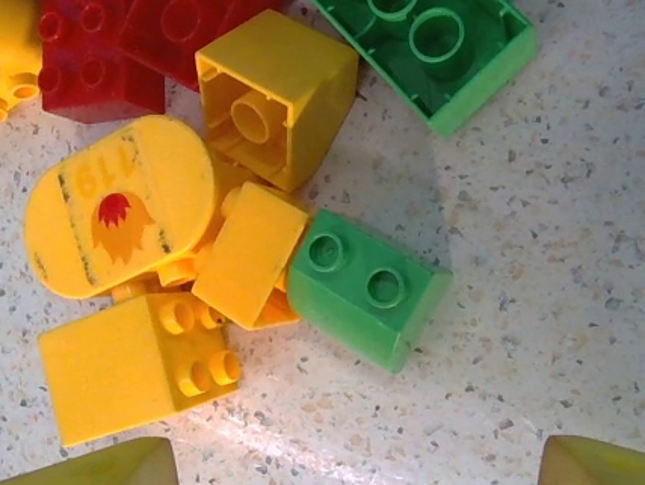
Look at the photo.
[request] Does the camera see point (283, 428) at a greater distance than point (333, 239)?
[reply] yep
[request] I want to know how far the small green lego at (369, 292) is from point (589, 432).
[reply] approx. 7 cm
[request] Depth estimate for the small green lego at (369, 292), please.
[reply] approx. 13 cm
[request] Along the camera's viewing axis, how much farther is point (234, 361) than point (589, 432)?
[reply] approx. 3 cm
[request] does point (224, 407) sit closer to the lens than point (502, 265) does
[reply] nope
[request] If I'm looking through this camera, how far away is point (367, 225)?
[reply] approx. 16 cm
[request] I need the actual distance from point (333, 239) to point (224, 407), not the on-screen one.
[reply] approx. 7 cm
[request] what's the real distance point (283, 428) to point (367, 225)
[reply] approx. 6 cm
